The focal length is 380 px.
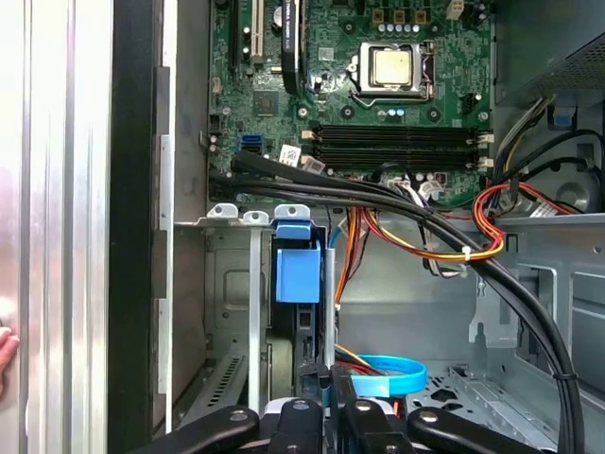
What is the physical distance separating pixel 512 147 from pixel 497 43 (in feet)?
0.323

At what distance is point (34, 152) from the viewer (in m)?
0.339

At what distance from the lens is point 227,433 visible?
0.096 meters

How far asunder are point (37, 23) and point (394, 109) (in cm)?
33.5

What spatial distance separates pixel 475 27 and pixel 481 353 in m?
0.290

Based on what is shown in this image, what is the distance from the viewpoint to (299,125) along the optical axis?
32.4 centimetres

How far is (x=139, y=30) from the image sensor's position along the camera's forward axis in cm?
16.5

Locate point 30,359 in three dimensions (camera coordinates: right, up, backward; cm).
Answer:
(-25.0, -11.7, -33.9)

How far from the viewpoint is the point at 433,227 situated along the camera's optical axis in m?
0.261

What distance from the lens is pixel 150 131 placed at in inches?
6.54

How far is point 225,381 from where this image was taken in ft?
0.877

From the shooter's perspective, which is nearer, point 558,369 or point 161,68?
point 161,68

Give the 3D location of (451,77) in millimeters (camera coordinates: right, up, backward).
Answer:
(130, 136, -326)

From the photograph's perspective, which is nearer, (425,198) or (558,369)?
(558,369)

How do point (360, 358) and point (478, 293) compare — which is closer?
point (360, 358)

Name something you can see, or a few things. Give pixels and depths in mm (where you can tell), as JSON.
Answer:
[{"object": "disk", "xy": [295, 270], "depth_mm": 183}, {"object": "blue ribbon cable", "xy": [389, 379]}]

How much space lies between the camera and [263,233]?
19.1 centimetres

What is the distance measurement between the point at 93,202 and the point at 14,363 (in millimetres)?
164
